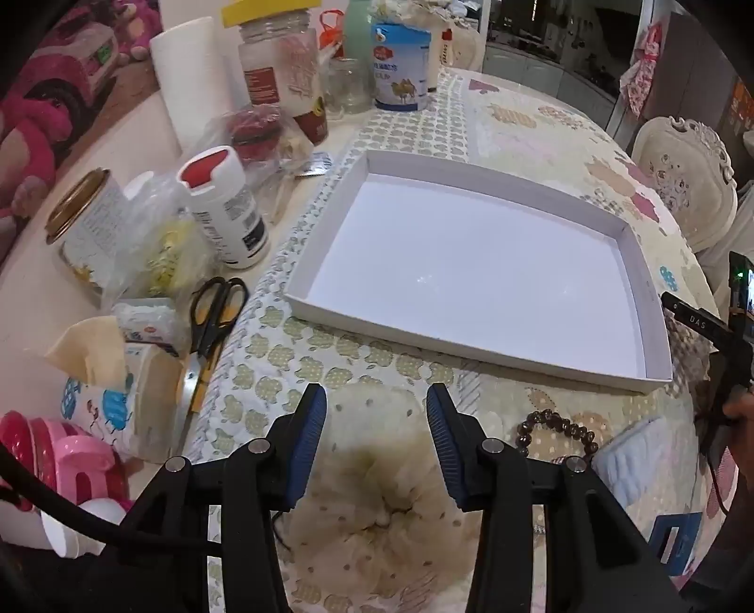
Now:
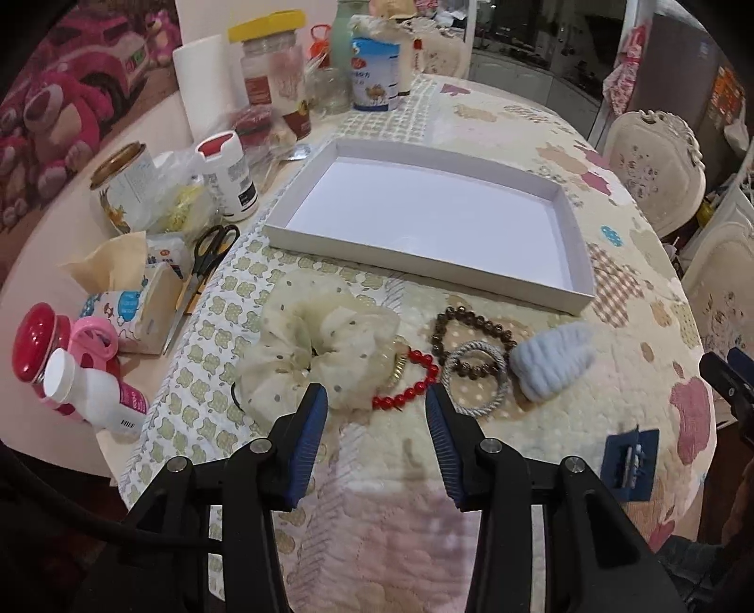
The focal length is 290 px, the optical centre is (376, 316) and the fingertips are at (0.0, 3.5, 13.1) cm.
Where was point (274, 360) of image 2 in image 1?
[336, 524]
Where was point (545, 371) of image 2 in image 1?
[628, 486]
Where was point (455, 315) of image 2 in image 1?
[540, 419]
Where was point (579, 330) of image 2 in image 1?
[659, 432]
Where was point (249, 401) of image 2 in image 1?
[310, 568]
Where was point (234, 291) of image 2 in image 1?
[253, 391]
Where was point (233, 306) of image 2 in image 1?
[255, 415]
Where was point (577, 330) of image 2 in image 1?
[658, 432]
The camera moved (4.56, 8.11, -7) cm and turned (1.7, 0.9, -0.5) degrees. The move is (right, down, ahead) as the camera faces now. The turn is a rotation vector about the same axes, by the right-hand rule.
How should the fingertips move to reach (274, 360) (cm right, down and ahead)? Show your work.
Same point in image 1: (336, 524)
Lens distortion: too large to triangulate
Depth ≈ 18.8 cm
Right of the camera ≈ -7.0 cm
Down from the camera ≈ 3.0 cm
From the fingertips = (right, down, depth) - fingertips = (-7.0, 3.0, 18.8) - (0.0, 3.5, 13.1) = (-7.0, -0.5, 5.7) cm
Would the fingertips close on that exact spot? no
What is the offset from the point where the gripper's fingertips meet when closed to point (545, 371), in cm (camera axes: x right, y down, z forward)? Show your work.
Same point in image 1: (628, 486)
Lens distortion: too large to triangulate
Depth ≈ 18.3 cm
Right of the camera ≈ 12.3 cm
Down from the camera ≈ 4.0 cm
From the fingertips = (right, down, depth) - fingertips = (12.3, 4.0, 18.3) - (0.0, 3.5, 13.1) = (12.3, 0.5, 5.2) cm
Would the fingertips close on that exact spot? no
